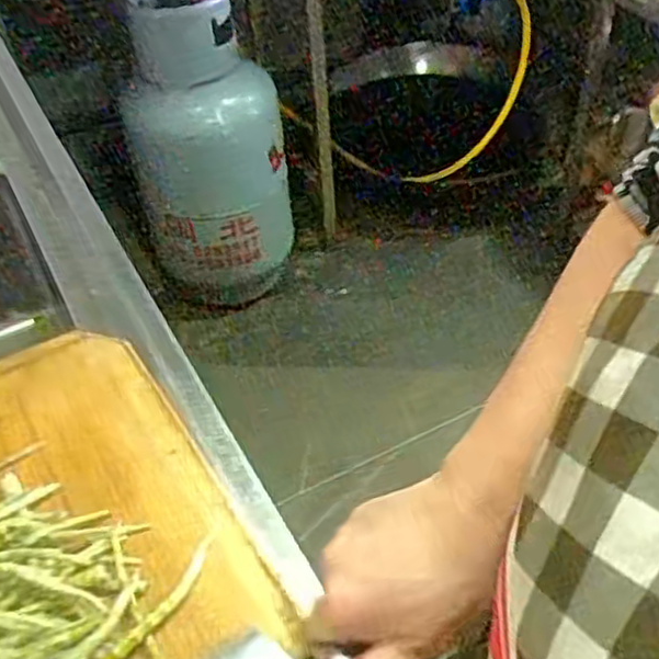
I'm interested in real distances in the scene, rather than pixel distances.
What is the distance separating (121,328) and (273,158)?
1.275 meters

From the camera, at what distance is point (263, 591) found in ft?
1.477

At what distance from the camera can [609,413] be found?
9.18 inches

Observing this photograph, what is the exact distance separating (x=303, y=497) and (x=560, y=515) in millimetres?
1276

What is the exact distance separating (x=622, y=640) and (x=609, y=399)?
7.0 centimetres

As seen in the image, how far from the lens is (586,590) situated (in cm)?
21.5

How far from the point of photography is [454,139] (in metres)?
2.565

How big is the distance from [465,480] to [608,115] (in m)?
1.655

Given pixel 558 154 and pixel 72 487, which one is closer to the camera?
pixel 72 487

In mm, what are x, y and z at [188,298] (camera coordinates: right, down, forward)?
(-330, -72, 1860)

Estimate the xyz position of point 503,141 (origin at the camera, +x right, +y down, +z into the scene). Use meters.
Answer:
(0.436, -0.469, 1.940)

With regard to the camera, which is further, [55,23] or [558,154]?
[558,154]

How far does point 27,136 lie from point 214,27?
0.925 metres

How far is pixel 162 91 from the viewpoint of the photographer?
167.7 centimetres

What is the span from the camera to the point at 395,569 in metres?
0.363

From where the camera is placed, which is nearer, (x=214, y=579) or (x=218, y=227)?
(x=214, y=579)

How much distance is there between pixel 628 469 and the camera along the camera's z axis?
0.218 meters

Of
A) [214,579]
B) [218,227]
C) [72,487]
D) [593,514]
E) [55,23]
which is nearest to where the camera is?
[593,514]

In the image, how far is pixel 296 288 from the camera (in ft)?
6.617

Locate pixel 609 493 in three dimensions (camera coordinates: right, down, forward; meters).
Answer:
(0.079, 0.047, 0.220)

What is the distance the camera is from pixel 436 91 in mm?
2433

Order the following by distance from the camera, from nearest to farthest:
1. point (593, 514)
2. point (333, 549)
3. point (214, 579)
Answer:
point (593, 514)
point (333, 549)
point (214, 579)

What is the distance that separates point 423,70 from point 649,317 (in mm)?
2246
